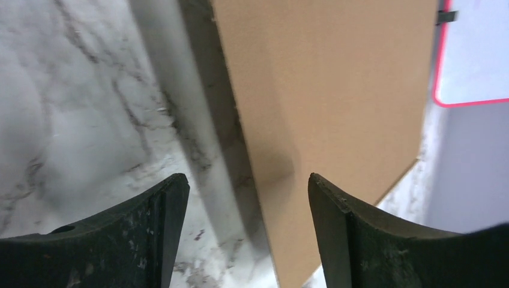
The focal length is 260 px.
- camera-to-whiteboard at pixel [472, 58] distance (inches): 14.9
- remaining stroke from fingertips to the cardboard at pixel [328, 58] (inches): 2.2
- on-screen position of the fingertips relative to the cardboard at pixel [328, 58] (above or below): below
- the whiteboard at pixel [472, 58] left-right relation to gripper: right
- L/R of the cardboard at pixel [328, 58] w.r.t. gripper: right
